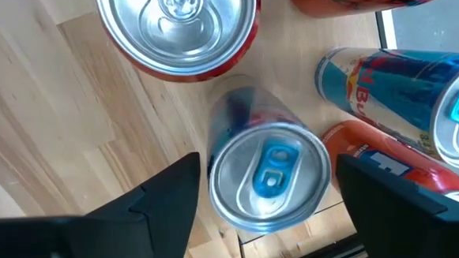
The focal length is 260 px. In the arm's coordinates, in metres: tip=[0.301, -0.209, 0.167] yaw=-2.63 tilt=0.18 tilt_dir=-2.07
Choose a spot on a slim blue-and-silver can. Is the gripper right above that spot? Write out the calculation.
Slim blue-and-silver can: at (265, 170)
Where the gripper would land: (274, 163)
Error right in the image ≈ -0.005 m
Error up in the image ≈ -0.001 m
Image right, in the arm's axes = (cos(yaw), sin(yaw)) = (cos(-2.63), sin(-2.63)) = (-0.872, -0.490)
Image up, in the arm's axes = (-sin(yaw), cos(yaw)) = (0.490, -0.872)
Move = error right × image right + error up × image up = -0.005 × (-0.872, -0.490) + (-0.001) × (0.490, -0.872) = (0.004, 0.003) m
Target = tip + move = (0.301, -0.209) + (0.004, 0.003) = (0.305, -0.206) m
Distance to move = √(0.004² + 0.003²) = 0.005 m
Lined up (within 0.02 m)? 0.005 < 0.02, so yes
